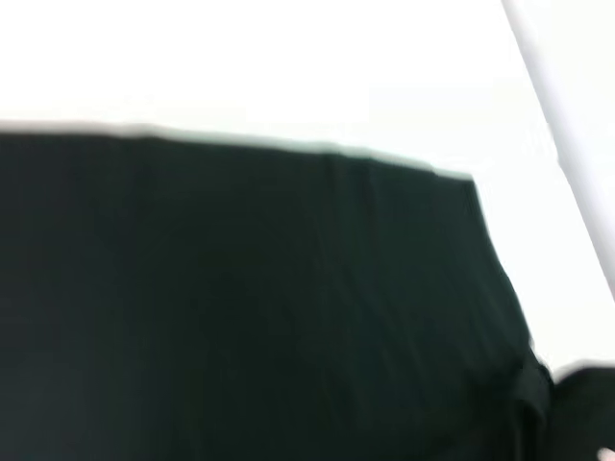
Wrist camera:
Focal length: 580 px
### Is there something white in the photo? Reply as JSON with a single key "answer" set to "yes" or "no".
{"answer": "yes"}

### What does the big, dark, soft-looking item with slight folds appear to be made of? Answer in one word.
Fabric

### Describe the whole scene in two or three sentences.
A large, dark, soft-looking piece of material fills much of the lower left of the view, lying against a very bright white background. A pale grey strip runs diagonally at the upper right, and another dark shape shows in the lower right corner. The picture is blurry and the bright areas are overexposed.

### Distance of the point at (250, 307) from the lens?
about 13.4 inches

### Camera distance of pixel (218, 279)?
about 13.0 inches

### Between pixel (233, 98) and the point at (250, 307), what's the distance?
about 5.9 inches

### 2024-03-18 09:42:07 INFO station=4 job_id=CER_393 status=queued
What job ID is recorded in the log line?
CER_393

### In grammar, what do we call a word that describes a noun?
A word that describes a noun is called an adjective.

